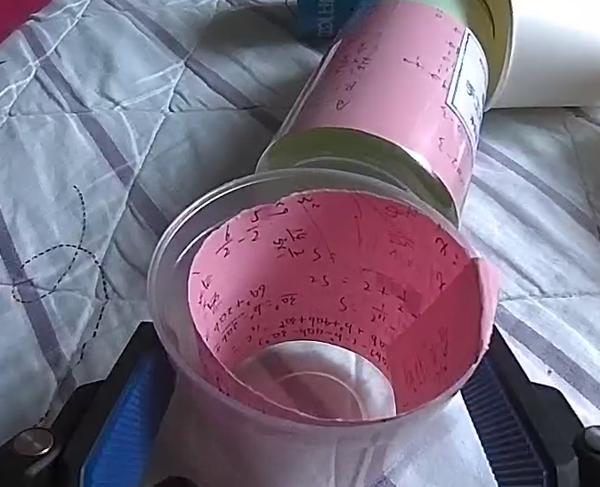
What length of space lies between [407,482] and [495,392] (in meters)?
0.064

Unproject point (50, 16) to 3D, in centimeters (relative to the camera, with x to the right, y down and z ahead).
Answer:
(-18.1, -15.9, 34.1)

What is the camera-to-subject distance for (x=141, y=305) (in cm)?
19.0

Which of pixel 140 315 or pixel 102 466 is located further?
pixel 140 315

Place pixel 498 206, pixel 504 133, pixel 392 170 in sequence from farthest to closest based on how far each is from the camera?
pixel 504 133, pixel 498 206, pixel 392 170

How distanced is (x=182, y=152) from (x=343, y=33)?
0.089 metres

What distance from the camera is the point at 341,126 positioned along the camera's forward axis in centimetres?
15.0

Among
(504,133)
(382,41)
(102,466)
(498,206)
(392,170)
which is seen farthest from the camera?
(504,133)

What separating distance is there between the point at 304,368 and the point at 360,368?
17 millimetres

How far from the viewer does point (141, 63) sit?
289mm

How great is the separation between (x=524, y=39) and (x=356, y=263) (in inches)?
5.24

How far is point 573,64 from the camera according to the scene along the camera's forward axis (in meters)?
0.213

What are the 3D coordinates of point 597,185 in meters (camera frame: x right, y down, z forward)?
(0.129, -0.023, 0.212)

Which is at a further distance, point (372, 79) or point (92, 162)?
point (92, 162)

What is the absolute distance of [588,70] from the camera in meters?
0.216

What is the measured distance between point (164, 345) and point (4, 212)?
164 millimetres

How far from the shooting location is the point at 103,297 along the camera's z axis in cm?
19.3

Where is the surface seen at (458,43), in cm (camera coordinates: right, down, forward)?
(5.9, -7.3, 18.8)

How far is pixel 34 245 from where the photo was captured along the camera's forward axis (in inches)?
8.24

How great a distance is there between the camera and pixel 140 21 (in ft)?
1.050

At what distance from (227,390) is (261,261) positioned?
0.043m

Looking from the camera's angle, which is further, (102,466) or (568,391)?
(568,391)

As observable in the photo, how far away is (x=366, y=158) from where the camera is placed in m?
0.151
